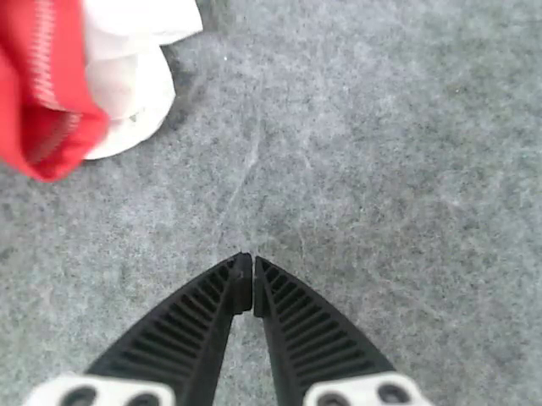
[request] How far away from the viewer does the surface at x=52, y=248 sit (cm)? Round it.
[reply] Around 14 cm.
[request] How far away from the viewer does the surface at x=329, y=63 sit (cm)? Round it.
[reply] Around 14 cm.
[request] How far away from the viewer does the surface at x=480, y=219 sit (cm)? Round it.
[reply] Around 14 cm.
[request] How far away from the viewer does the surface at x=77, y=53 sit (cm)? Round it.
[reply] Around 14 cm.
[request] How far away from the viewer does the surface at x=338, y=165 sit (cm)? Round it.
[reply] Around 14 cm.
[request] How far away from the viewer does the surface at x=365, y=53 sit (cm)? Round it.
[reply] Around 14 cm.
